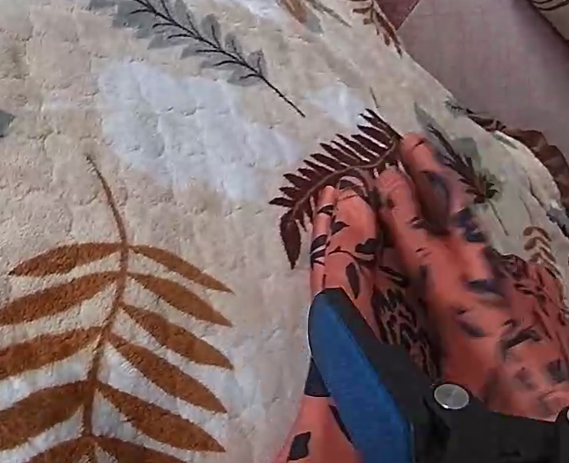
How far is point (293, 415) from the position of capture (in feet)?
0.704

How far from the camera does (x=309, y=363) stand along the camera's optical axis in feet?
0.772

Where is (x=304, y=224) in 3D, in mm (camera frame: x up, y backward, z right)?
(4, -284, 11)

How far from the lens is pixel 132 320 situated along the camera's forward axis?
0.584 feet

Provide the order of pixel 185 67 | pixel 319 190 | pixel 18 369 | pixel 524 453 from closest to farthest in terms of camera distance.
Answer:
1. pixel 524 453
2. pixel 18 369
3. pixel 185 67
4. pixel 319 190

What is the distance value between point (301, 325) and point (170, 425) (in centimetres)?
9.3

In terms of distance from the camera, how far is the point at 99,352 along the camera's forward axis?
0.533ft

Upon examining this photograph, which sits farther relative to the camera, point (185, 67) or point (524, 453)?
point (185, 67)

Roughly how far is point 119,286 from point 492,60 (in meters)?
0.599

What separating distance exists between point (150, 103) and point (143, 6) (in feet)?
0.272

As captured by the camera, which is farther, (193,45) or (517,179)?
(517,179)

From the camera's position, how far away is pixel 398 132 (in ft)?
1.417

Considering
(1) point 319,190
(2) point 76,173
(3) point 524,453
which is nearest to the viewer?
(3) point 524,453

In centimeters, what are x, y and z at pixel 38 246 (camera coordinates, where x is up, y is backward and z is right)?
(-0.7, -16.6, -8.7)

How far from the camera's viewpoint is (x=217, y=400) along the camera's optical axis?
190mm

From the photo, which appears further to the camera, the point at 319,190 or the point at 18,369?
the point at 319,190

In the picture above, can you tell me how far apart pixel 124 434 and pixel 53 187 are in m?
0.099

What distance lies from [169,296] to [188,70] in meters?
0.147

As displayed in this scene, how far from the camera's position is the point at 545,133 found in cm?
65.0

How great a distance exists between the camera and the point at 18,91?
19.2cm

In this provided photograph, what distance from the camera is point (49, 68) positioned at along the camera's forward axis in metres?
0.210

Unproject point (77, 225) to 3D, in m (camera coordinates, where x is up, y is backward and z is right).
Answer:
(0.001, -0.183, -0.079)

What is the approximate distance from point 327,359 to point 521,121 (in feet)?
2.140
